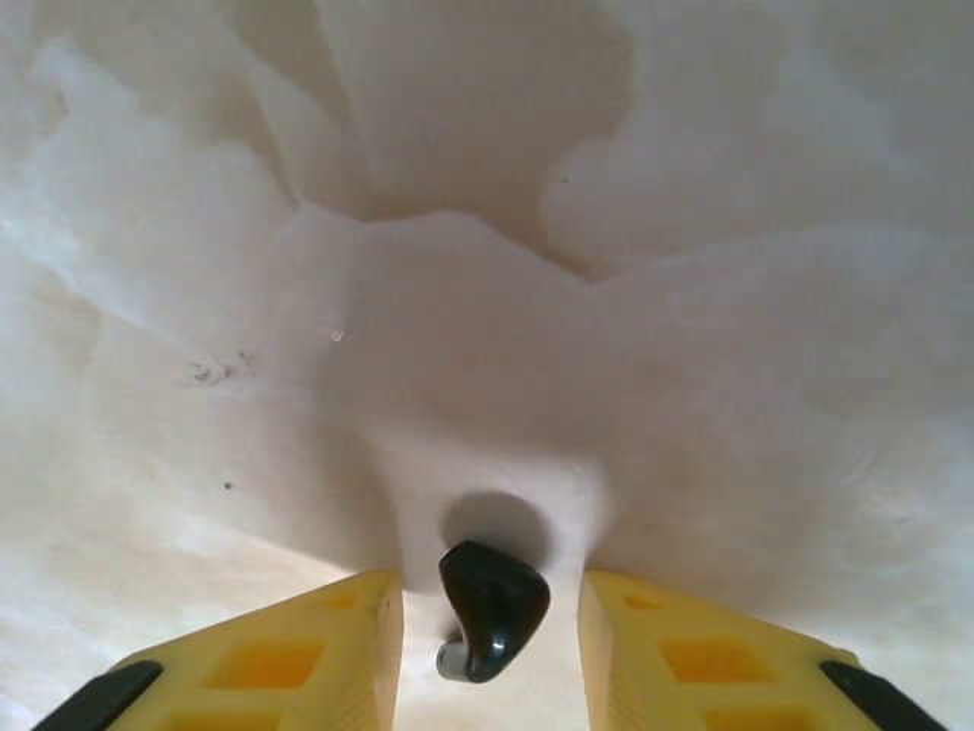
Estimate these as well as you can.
Before grasping the small glossy black earbud at pixel (498, 594), what lateral and vertical alignment move is needed?
Right by 0.1 cm / up by 0.6 cm.
Where along the depth axis is the small glossy black earbud at pixel (498, 594), counting from the camera?
8.6 cm.
